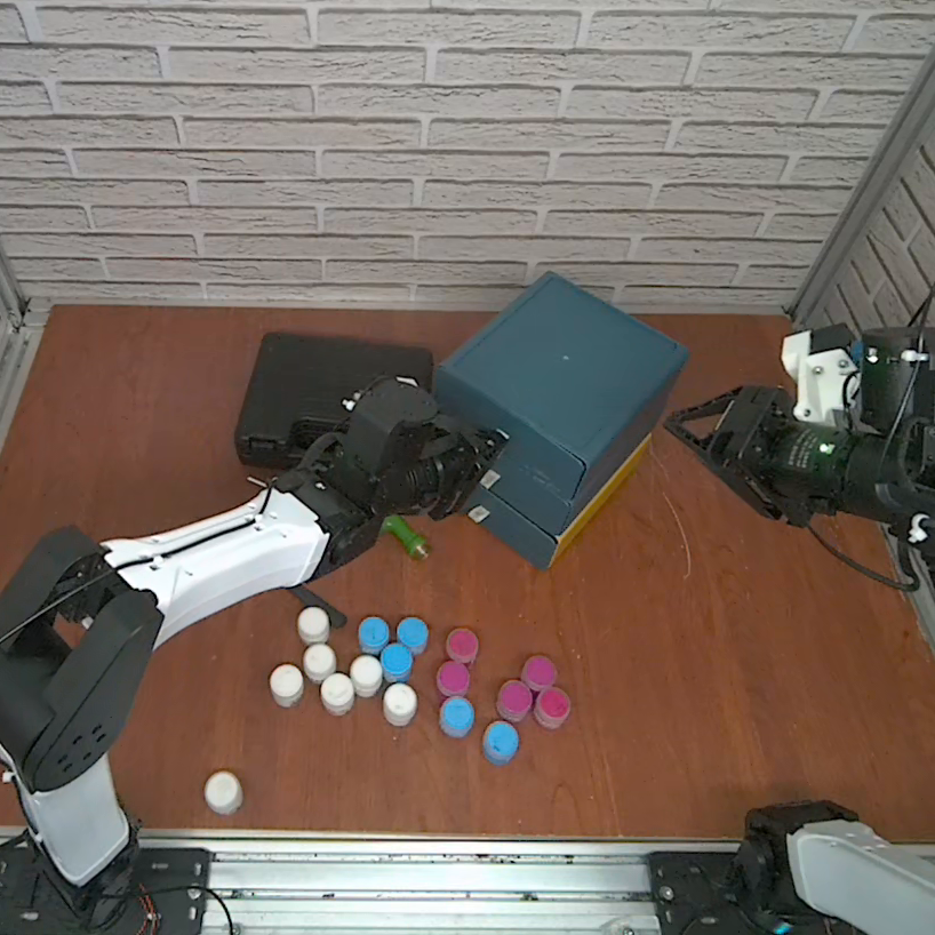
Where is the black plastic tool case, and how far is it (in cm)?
(280, 376), 108.8 cm
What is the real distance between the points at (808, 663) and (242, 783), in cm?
61.5
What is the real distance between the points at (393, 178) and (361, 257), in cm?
14.1
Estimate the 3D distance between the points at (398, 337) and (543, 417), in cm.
40.3
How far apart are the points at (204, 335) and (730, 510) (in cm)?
74.7
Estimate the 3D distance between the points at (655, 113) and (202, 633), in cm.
82.2
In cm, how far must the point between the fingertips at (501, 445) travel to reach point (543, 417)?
5.2
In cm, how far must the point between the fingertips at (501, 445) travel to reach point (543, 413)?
5.4
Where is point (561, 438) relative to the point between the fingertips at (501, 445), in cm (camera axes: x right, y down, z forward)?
5.2, -1.0, -4.2
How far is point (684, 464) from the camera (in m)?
1.063
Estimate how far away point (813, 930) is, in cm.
73.5
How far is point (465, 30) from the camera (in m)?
0.945
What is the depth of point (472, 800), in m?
0.814
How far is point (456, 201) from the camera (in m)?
1.127
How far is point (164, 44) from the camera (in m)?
0.954
